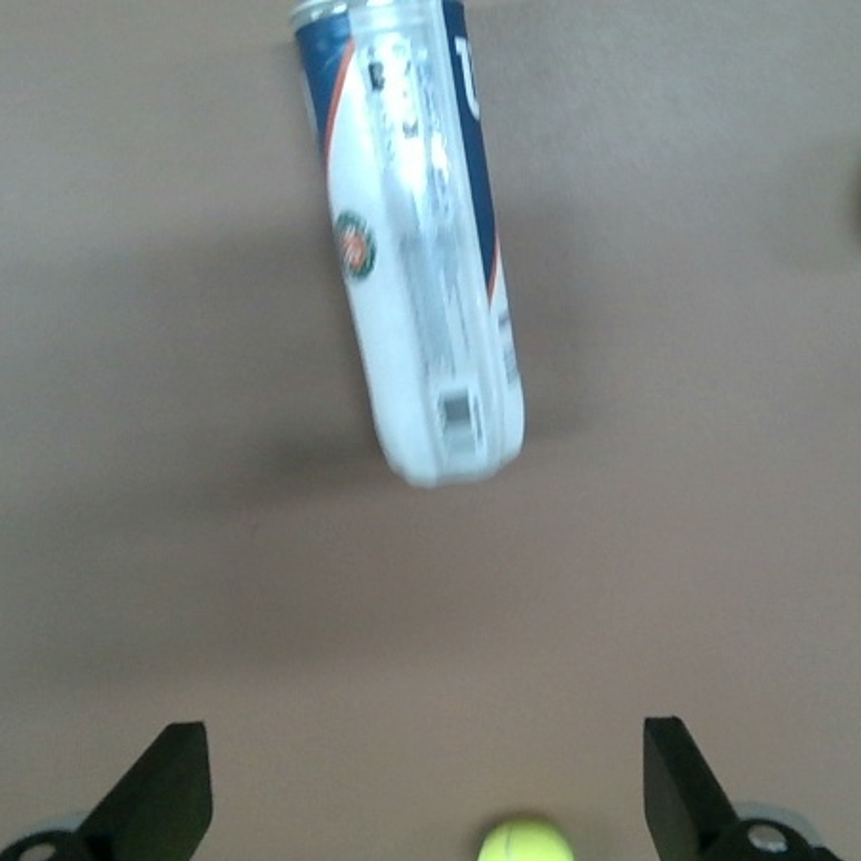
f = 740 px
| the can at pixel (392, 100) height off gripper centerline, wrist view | 7.3 inches up. |
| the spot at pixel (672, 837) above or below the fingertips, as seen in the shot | Below. |
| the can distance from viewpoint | 11.4 inches. |
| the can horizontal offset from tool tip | 0.8 inches left. |
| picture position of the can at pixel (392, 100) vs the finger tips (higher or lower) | Higher. |
